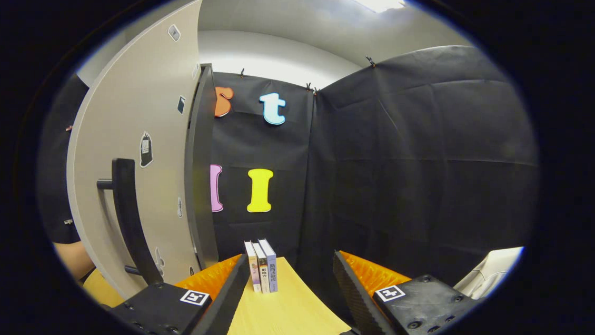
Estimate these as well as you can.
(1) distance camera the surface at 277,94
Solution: 962mm, roughly.
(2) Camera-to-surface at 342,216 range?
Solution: Approximately 700mm.
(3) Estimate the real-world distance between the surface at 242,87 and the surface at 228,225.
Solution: Roughly 872mm in a straight line.
